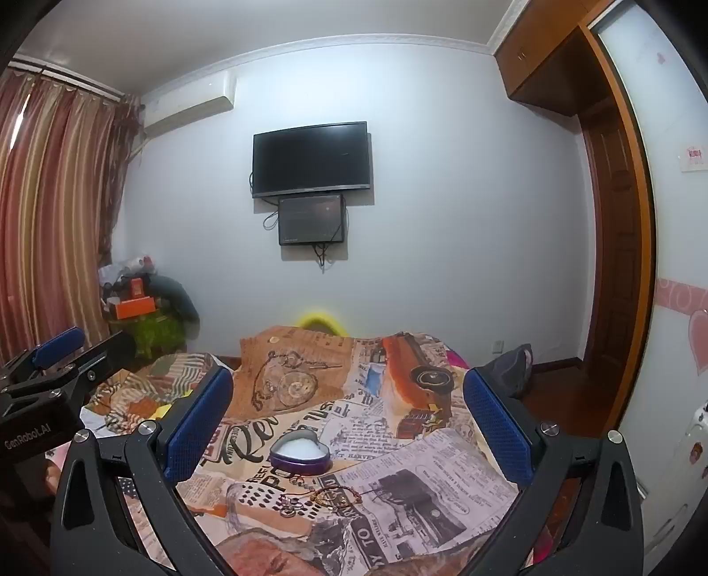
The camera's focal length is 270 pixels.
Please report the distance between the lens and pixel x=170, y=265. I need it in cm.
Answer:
173.5
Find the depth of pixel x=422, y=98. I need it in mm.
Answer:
1416
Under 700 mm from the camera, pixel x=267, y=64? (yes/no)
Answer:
No
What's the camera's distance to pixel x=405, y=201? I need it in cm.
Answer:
154.8
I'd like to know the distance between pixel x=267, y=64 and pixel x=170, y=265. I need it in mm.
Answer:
1682
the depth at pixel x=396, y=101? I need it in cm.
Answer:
143.7
